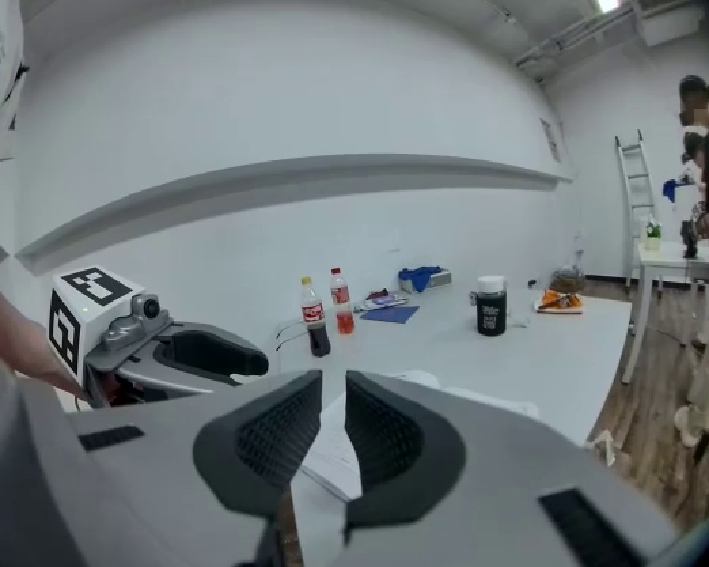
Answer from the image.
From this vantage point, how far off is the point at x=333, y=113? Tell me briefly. Roughly 84.8 centimetres from the viewpoint.
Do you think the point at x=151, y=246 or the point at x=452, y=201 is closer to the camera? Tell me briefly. Looks like the point at x=151, y=246.
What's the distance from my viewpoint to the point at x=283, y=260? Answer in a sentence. It's roughly 99.3 centimetres from the lens.
